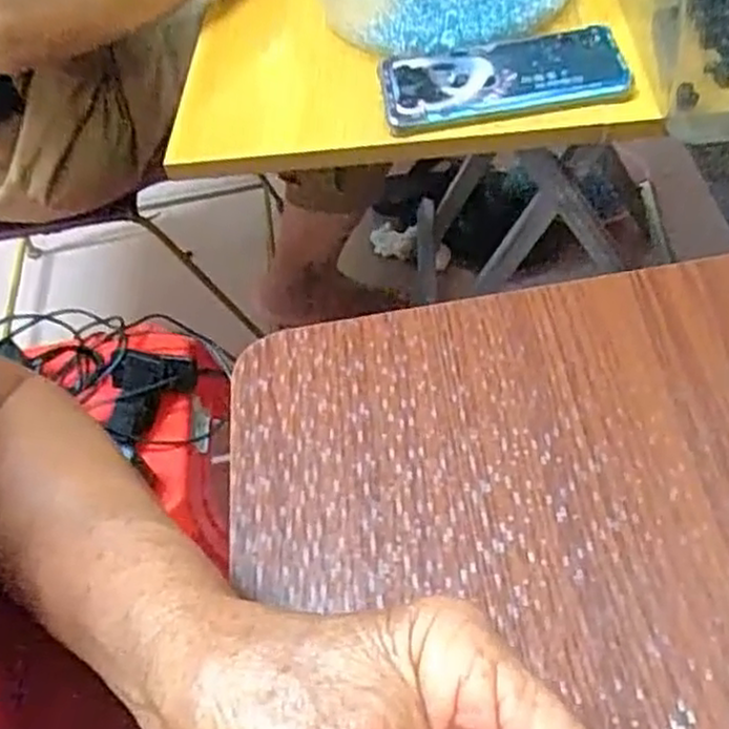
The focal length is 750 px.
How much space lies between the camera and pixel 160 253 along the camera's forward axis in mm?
1449

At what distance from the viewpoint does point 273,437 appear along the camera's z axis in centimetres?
34.1

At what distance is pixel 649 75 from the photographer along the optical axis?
20.22 inches

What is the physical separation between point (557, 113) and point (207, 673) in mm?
437

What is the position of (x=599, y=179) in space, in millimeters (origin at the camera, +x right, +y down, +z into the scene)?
(337, -262, 1059)

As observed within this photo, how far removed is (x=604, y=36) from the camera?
1.776ft

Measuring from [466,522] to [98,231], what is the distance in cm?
108.2

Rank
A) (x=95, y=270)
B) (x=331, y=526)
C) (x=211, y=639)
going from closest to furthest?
1. (x=211, y=639)
2. (x=331, y=526)
3. (x=95, y=270)

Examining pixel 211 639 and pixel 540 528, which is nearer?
pixel 211 639

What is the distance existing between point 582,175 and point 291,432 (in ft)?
2.78

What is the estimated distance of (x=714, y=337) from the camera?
0.33m

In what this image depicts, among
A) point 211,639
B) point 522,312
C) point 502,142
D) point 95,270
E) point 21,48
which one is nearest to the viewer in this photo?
point 211,639

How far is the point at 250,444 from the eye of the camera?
1.120ft

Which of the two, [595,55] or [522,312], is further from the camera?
[595,55]

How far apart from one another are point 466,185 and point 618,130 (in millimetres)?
558

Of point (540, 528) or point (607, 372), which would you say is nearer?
point (540, 528)

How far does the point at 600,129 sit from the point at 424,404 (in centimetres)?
27.7

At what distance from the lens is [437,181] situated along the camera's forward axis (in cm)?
118.0

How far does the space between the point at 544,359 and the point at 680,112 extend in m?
0.26

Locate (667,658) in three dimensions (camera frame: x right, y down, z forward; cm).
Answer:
(10.9, 10.6, 25.3)

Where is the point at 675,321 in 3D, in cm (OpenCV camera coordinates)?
(14.7, -2.0, 34.1)

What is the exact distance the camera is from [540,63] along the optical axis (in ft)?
1.72

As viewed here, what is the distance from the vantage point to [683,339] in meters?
0.33
